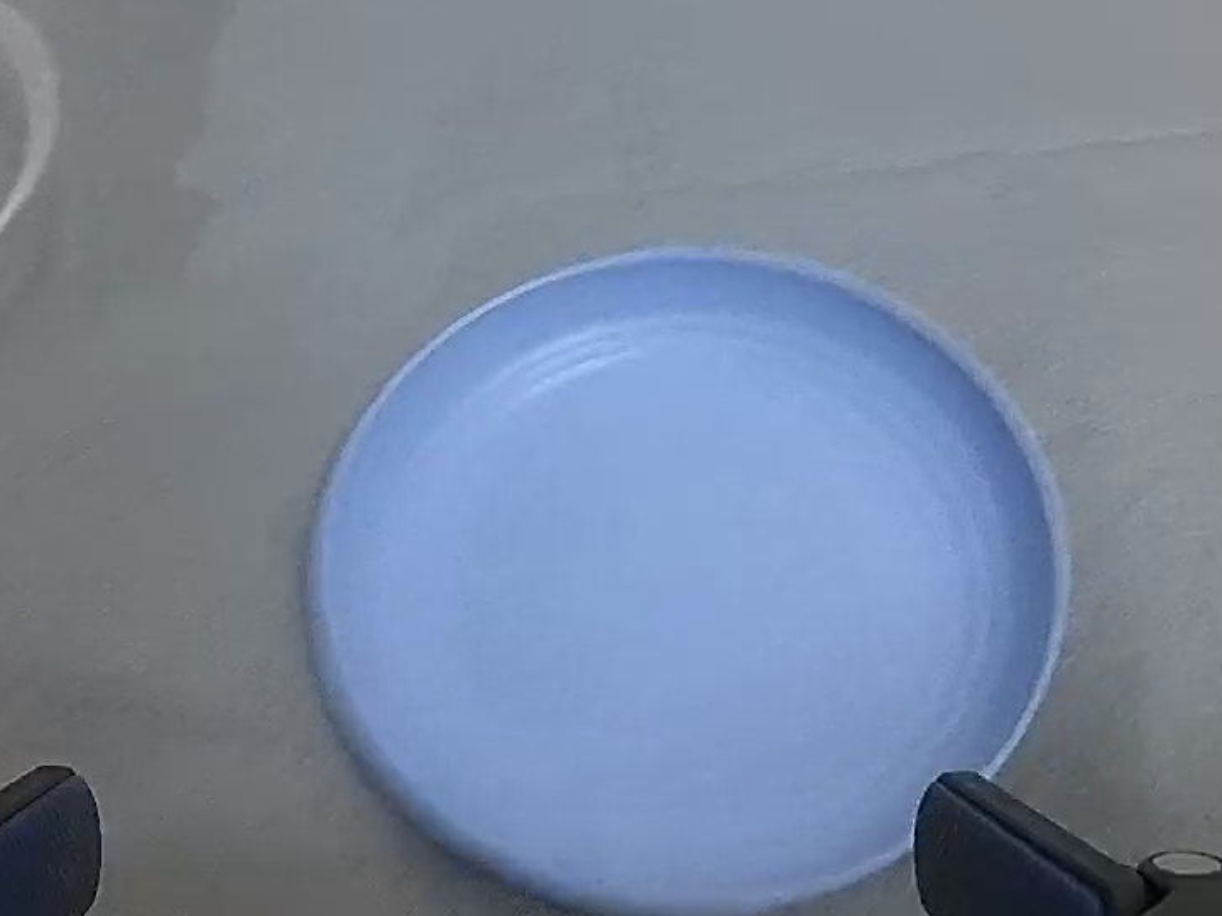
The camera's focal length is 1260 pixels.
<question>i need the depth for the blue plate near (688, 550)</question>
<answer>344 mm</answer>
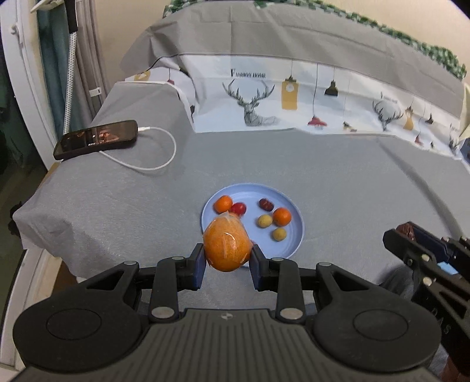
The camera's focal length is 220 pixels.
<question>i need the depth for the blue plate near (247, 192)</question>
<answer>476 mm</answer>
